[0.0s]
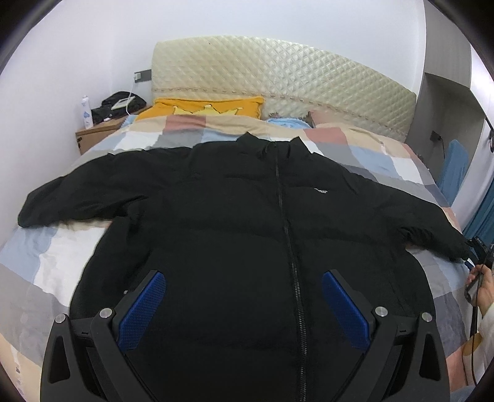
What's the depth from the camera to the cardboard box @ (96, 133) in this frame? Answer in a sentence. Looking through the camera, the cardboard box @ (96, 133) is about 0.770 meters away.
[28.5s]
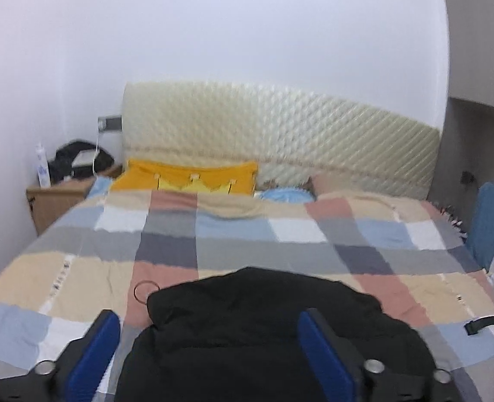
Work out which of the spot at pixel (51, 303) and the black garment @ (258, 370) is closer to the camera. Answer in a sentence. Comparing how far the spot at pixel (51, 303) and the black garment @ (258, 370) are from the camera, the nearer is the black garment @ (258, 370).
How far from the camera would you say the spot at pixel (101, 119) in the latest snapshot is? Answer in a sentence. Seen from the camera, the spot at pixel (101, 119) in the latest snapshot lies at a depth of 1.313 meters.
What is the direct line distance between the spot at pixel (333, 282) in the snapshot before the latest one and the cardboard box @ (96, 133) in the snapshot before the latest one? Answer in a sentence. Between the spot at pixel (333, 282) in the snapshot before the latest one and the cardboard box @ (96, 133) in the snapshot before the latest one, the distance is 1.248 meters.
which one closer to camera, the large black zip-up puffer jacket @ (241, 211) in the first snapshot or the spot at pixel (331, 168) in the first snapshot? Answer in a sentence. Measured from the camera, the closer of the large black zip-up puffer jacket @ (241, 211) in the first snapshot and the spot at pixel (331, 168) in the first snapshot is the large black zip-up puffer jacket @ (241, 211) in the first snapshot.
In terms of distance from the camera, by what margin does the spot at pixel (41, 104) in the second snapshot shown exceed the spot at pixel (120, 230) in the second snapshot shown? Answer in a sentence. How much farther the spot at pixel (41, 104) in the second snapshot shown is than the spot at pixel (120, 230) in the second snapshot shown from the camera: 0.264 meters.
